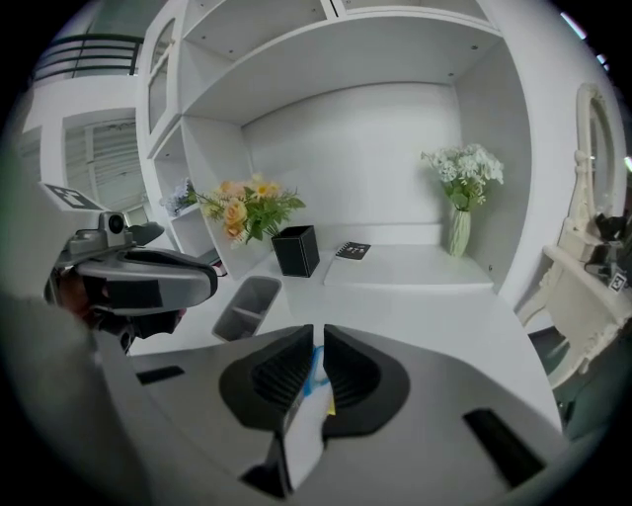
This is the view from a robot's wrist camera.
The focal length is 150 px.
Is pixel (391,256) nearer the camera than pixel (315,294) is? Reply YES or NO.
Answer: NO
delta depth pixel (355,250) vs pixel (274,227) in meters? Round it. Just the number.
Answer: 0.08
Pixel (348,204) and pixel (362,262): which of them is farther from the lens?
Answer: pixel (348,204)
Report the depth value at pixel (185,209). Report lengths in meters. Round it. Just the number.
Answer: 0.36
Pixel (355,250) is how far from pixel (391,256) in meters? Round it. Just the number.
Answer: 0.11
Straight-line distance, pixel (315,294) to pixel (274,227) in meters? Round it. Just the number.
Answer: 0.19
